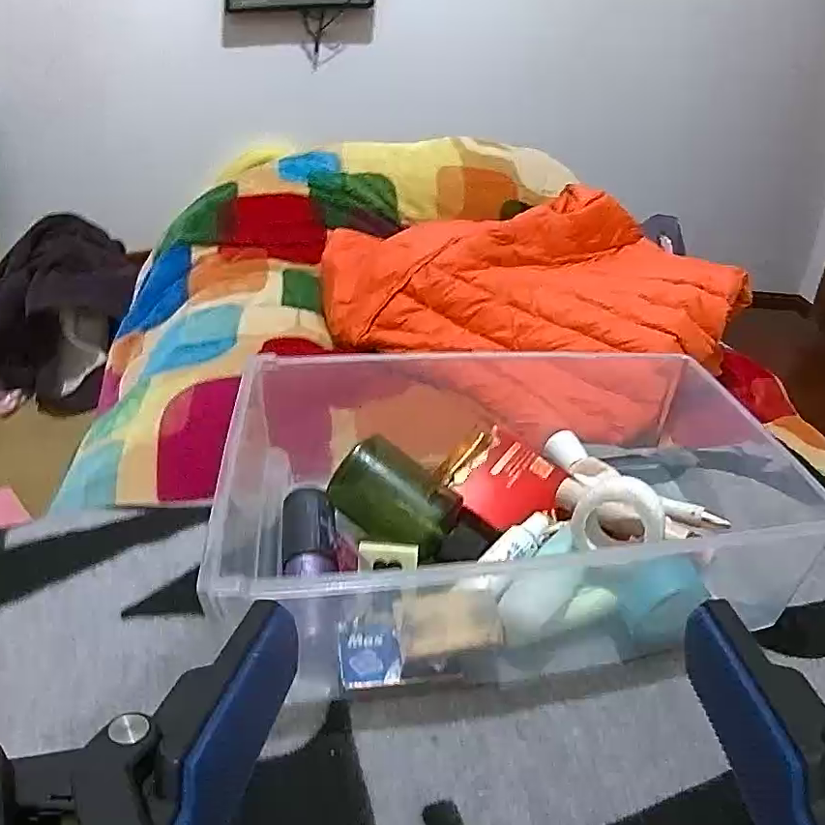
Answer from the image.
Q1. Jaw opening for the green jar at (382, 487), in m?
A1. About 0.041 meters across.

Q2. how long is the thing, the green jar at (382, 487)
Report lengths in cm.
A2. Probably 5.8 centimeters.

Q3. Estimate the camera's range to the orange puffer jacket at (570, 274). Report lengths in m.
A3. Roughly 0.649 meters from the viewpoint.

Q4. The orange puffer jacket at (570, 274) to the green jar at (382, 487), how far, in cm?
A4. It comes to 46.5 centimeters.

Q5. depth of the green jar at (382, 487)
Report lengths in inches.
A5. Estimated at 10.3 inches.

